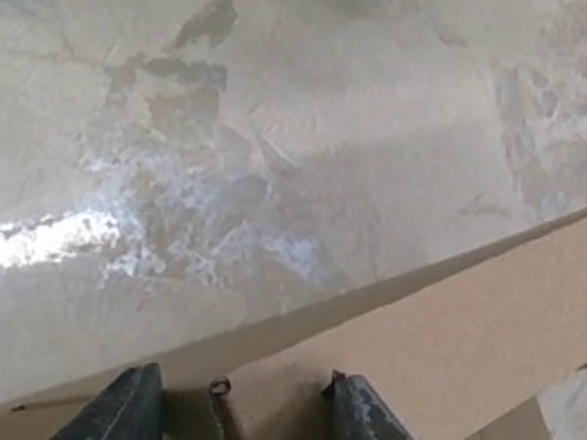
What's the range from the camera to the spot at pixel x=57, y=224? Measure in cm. Looks like 26.6 centimetres.
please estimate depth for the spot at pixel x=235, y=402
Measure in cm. Around 13.6 centimetres.
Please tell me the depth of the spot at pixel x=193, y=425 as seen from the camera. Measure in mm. 141 millimetres or so.
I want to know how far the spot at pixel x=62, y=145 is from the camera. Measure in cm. I'd say 27.2 centimetres.
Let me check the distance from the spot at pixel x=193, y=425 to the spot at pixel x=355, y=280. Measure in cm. 19.8 centimetres
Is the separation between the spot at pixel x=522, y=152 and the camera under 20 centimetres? No.
